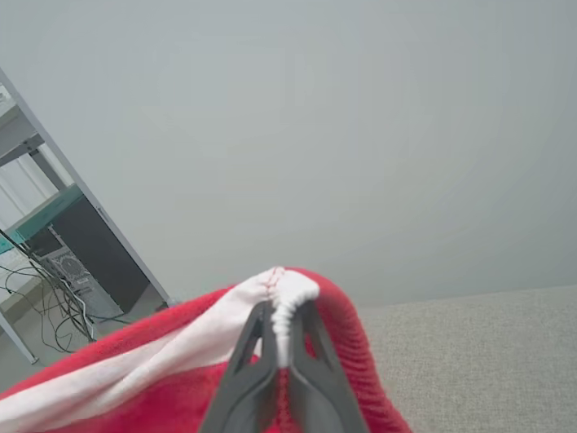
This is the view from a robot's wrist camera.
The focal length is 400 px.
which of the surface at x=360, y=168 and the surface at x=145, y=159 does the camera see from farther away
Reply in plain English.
The surface at x=145, y=159 is deeper.

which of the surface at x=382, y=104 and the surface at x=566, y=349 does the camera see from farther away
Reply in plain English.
The surface at x=382, y=104 is deeper.

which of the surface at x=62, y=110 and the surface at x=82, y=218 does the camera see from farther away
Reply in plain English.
The surface at x=82, y=218 is deeper.

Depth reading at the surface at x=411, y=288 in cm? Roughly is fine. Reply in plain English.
Looks like 67 cm.

